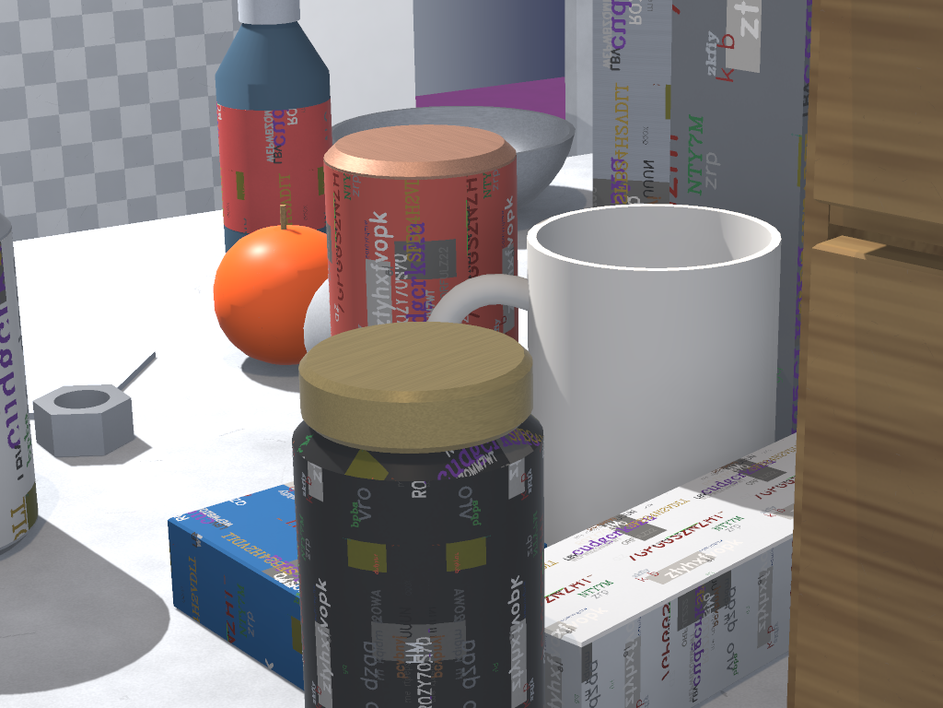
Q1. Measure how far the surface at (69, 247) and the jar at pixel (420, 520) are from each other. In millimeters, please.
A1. 609 mm

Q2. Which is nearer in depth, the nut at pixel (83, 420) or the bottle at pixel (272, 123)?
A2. the nut

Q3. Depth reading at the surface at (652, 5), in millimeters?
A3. 1000 mm

